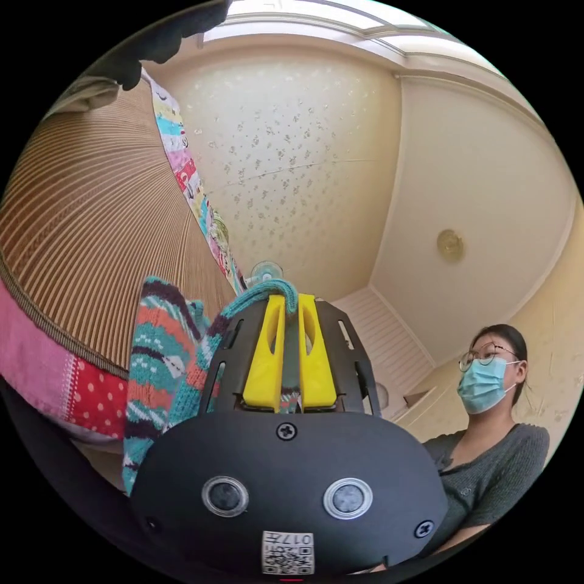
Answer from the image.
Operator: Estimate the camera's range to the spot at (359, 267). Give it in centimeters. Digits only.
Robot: 334.2
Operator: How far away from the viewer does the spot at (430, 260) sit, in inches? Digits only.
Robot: 85.9
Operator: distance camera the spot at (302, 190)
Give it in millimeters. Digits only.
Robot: 1827
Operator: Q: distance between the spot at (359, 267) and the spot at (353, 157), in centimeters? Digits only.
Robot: 210.4
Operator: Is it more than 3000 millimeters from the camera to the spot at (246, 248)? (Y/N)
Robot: N
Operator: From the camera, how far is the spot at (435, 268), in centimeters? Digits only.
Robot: 215.4
